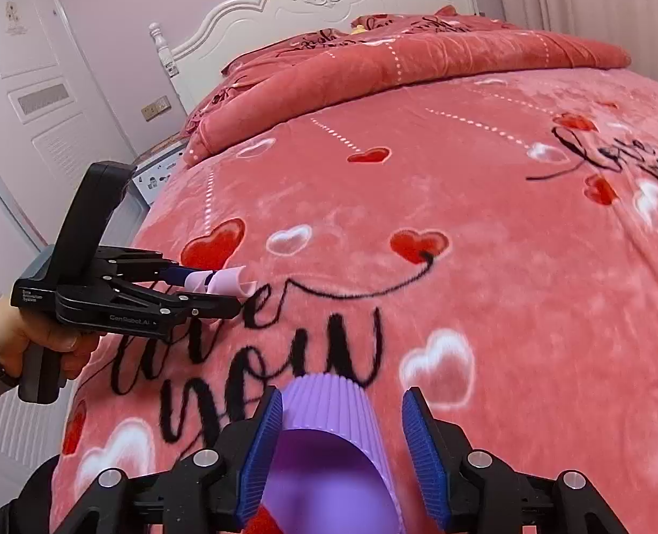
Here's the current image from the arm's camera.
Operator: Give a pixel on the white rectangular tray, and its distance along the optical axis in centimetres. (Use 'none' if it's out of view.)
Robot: none
Operator: From where this photo was taken, how far away is the point at (80, 471)?
Robot: Approximately 17.9 cm.
Operator: Given the folded red quilt near (393, 62) and the point at (228, 414), return the one farther from the camera. (Use 'none' if it's out of view.)
Robot: The folded red quilt near (393, 62).
